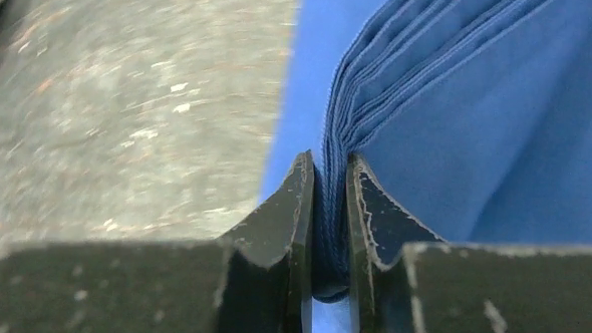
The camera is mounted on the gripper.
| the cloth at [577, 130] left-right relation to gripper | right |
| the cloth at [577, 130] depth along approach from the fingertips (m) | 0.059 |
